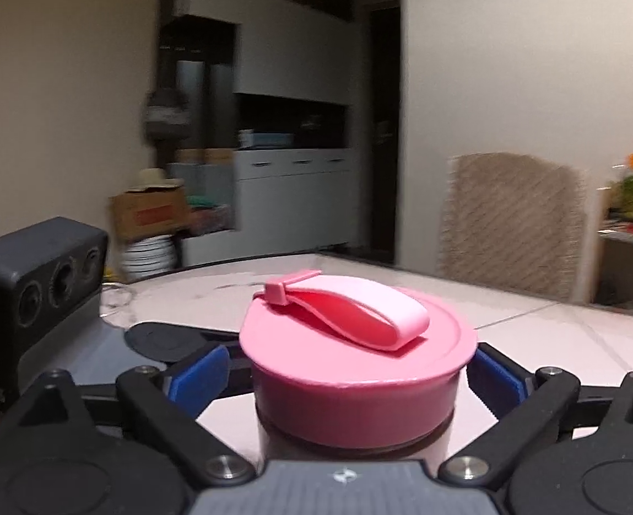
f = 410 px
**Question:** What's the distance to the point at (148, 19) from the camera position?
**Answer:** 203.8 cm

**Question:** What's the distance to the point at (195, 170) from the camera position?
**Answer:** 263.1 cm

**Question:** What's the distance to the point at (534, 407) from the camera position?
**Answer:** 7.4 cm

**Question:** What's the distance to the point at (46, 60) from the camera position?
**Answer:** 164.6 cm

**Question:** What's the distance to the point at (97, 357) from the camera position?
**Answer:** 16.3 cm

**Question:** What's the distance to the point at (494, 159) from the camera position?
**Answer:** 113.1 cm

